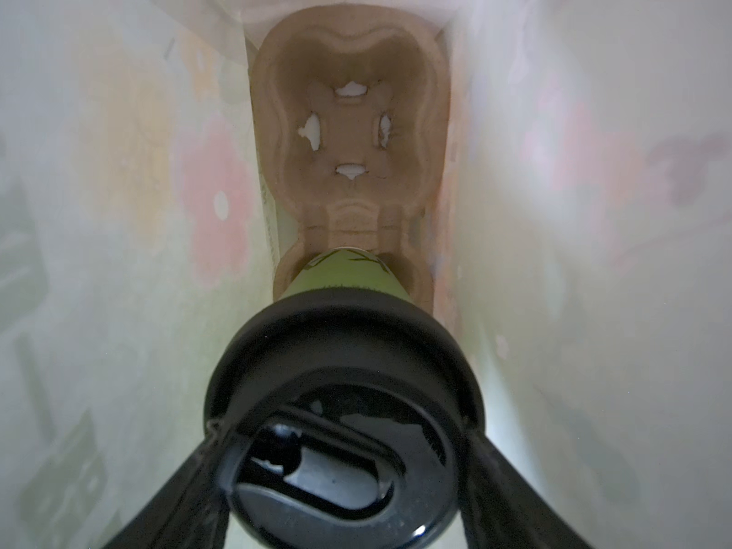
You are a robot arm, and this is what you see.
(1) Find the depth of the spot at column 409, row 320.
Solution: 8.7 centimetres
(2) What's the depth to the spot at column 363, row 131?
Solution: 18.5 centimetres
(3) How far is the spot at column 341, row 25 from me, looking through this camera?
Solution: 14.6 centimetres
